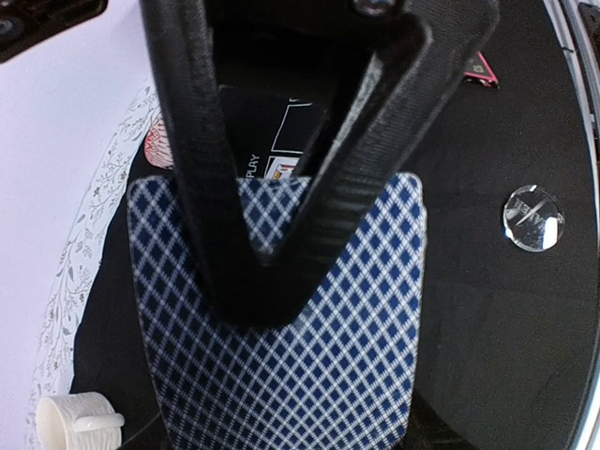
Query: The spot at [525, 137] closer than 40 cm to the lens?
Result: Yes.
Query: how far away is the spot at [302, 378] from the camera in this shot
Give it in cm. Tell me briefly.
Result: 5.6 cm.
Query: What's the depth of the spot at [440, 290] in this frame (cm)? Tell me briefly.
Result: Depth: 24.8 cm.
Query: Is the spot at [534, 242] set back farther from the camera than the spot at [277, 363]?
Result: Yes.
